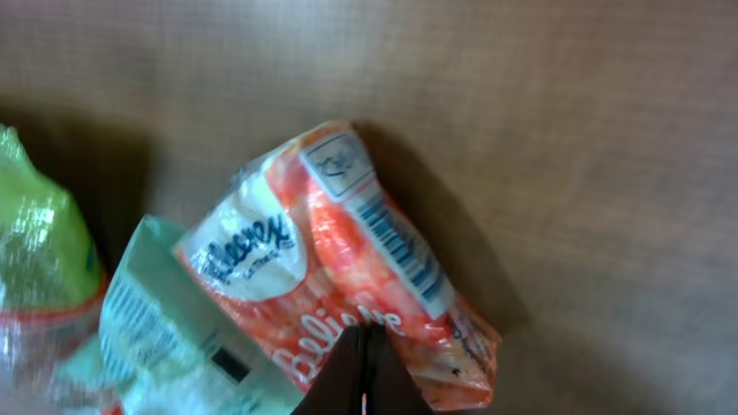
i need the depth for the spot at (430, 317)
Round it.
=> 8 centimetres
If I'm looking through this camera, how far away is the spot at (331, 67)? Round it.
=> 9 centimetres
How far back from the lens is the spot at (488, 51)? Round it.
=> 8 centimetres
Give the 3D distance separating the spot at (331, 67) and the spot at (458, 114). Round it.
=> 3 centimetres
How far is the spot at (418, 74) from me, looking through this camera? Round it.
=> 8 centimetres
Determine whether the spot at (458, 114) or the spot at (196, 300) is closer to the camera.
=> the spot at (458, 114)
